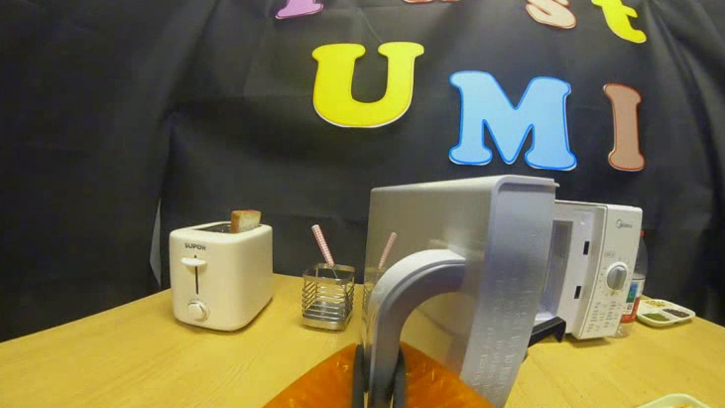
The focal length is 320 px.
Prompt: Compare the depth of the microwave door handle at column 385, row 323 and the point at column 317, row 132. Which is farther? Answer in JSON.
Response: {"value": "point at column 317, row 132"}

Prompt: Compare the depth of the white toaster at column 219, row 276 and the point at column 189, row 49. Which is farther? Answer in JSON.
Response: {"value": "point at column 189, row 49"}

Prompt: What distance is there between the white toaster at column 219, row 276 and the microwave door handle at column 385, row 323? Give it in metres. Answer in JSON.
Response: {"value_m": 0.367}

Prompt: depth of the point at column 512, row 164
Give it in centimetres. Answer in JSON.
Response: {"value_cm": 73.7}

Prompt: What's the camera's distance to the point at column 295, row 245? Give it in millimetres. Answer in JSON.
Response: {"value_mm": 829}

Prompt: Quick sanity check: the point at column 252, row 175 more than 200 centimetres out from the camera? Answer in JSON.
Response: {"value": false}

